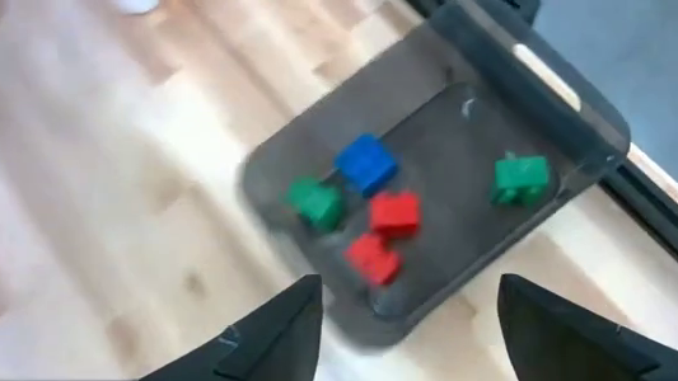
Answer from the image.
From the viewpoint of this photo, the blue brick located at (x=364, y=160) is 12 in away.
